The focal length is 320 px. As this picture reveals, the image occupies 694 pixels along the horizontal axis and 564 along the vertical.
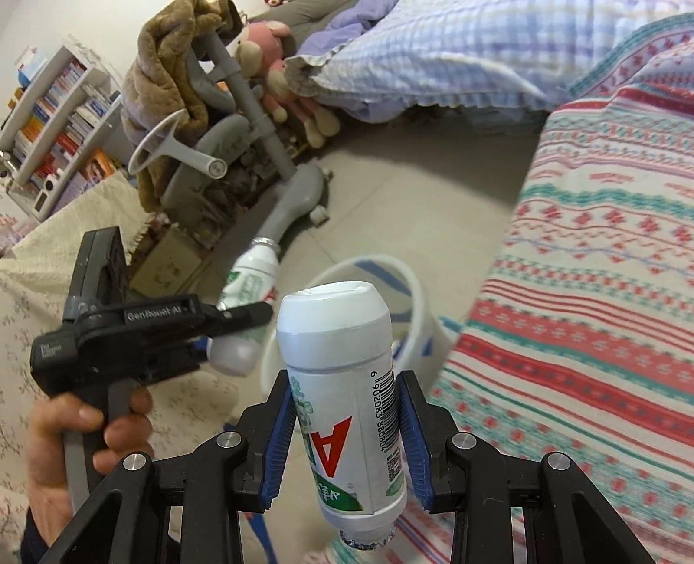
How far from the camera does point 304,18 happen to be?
44.20 inches

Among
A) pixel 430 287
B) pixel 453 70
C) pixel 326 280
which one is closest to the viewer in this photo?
pixel 326 280

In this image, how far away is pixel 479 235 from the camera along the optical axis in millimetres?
665

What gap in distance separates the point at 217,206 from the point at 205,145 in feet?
2.27

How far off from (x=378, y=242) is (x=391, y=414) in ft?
2.55

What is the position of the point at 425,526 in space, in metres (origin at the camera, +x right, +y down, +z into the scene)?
(0.041, 0.126, 0.138)

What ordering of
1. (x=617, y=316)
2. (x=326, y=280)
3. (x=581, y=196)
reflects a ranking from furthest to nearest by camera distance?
(x=326, y=280) > (x=581, y=196) > (x=617, y=316)

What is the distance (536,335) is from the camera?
16.7 cm

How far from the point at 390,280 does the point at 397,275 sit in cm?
2.9

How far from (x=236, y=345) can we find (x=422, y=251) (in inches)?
23.52

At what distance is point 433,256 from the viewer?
2.324ft

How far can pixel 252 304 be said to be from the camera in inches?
8.50

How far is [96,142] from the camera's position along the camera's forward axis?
1048 millimetres

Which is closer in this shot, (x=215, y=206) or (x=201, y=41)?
(x=201, y=41)

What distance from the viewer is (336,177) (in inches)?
48.34

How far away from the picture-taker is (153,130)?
0.65m

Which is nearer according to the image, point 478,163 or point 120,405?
point 120,405

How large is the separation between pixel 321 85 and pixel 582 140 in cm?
106.0

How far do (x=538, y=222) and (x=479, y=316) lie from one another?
0.09 metres

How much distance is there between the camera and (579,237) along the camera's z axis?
180 millimetres

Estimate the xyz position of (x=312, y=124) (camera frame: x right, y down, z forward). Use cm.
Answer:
(-16.9, -77.9, 134.4)

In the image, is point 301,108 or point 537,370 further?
point 301,108

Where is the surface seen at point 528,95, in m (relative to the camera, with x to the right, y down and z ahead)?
(0.288, -0.317, 0.388)
